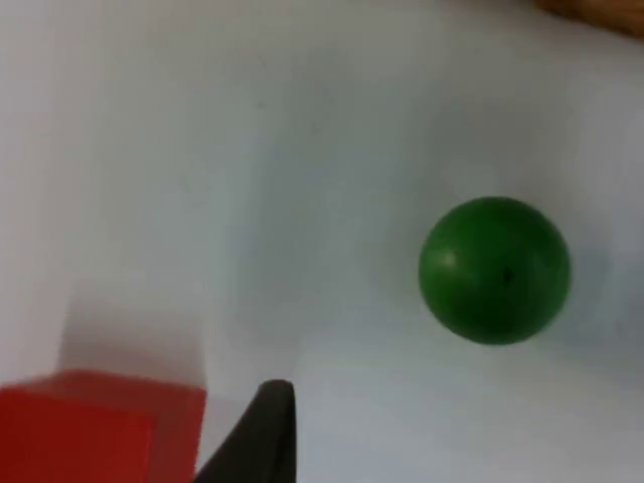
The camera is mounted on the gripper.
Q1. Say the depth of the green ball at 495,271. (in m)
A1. approximately 0.177m

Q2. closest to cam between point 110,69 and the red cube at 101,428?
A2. the red cube at 101,428

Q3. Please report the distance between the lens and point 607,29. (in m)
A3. approximately 0.214m

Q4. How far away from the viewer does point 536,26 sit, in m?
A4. approximately 0.219m

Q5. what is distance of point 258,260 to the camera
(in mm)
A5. approximately 219mm

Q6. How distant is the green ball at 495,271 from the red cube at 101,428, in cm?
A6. approximately 12.0cm

